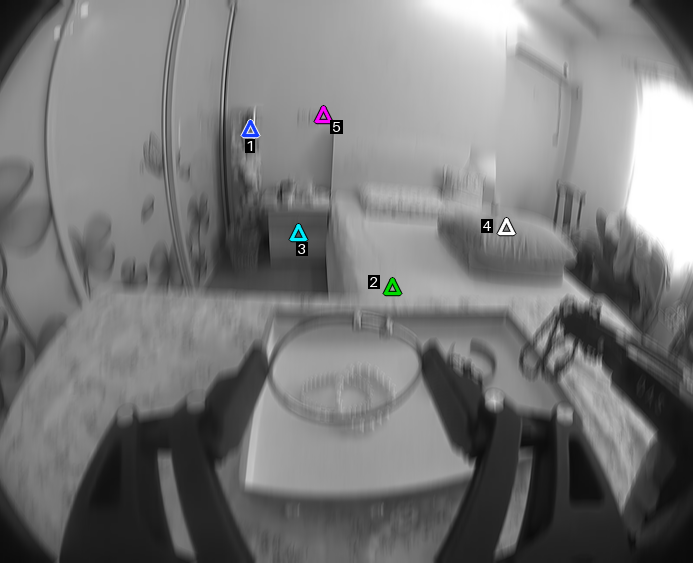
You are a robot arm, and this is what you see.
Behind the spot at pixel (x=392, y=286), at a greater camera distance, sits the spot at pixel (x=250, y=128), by 578 millimetres.
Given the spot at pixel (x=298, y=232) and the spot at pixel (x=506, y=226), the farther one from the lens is the spot at pixel (x=298, y=232).
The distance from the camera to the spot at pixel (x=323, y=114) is 1761 millimetres.
